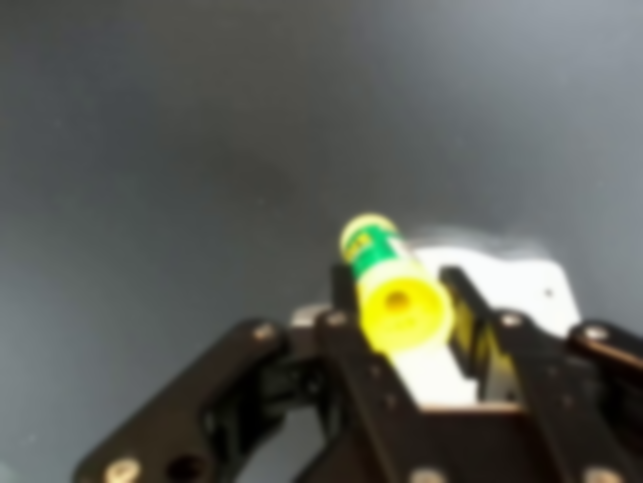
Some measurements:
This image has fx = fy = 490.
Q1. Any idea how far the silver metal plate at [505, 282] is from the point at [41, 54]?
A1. Around 316 millimetres.

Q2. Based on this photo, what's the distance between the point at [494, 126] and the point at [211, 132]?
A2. Around 172 millimetres.

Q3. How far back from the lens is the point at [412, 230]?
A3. Around 324 millimetres.

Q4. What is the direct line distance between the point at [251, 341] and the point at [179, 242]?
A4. Around 230 millimetres.

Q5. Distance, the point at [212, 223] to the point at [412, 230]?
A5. Around 132 millimetres.

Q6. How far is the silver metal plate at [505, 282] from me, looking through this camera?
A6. Around 316 millimetres.

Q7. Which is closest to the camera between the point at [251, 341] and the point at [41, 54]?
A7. The point at [251, 341].

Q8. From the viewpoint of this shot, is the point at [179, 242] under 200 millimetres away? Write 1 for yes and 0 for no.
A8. 0

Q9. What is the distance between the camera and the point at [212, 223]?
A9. Around 324 millimetres.

